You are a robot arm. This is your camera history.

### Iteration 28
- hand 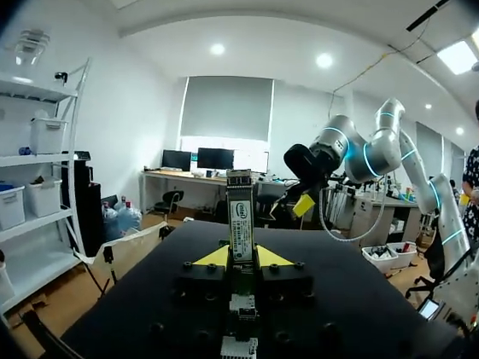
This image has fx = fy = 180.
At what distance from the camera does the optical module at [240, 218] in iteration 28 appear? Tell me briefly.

0.11 m.


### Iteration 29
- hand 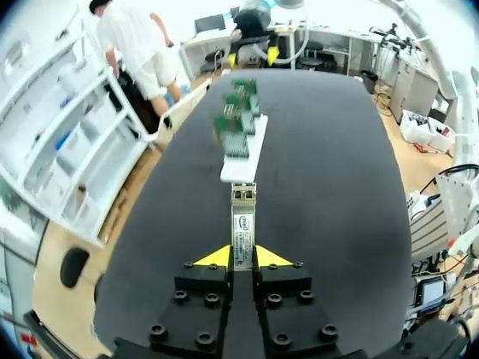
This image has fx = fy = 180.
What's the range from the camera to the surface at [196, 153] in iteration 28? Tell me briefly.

The surface at [196, 153] in iteration 28 sits about 3.22 m away.

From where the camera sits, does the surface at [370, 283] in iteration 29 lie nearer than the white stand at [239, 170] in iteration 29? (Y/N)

Y.

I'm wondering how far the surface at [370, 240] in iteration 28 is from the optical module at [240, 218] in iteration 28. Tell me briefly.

2.18 m

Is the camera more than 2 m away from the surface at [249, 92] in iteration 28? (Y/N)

Y.

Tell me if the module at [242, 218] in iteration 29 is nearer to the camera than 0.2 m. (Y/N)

Y.

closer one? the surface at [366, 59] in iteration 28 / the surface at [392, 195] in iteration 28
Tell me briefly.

The surface at [366, 59] in iteration 28 is in front.

